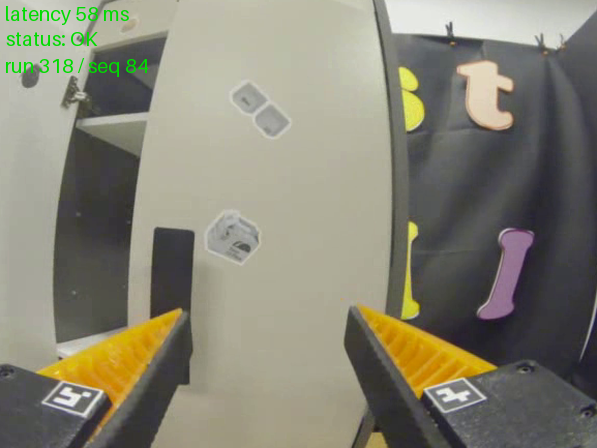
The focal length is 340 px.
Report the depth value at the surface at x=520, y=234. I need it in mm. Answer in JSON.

{"answer_mm": 767}

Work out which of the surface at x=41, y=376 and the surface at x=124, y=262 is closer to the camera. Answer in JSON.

{"answer": "surface at x=41, y=376"}

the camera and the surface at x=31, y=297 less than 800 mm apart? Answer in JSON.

{"answer": true}

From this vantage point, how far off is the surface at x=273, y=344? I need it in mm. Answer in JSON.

{"answer_mm": 329}

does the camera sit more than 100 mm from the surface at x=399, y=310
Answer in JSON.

{"answer": true}

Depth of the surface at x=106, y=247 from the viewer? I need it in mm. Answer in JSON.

{"answer_mm": 567}

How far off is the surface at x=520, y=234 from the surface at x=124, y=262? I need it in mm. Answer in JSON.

{"answer_mm": 989}

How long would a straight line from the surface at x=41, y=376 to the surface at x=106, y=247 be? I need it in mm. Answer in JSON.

{"answer_mm": 581}

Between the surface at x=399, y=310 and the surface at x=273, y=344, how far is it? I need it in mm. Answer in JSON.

{"answer_mm": 137}

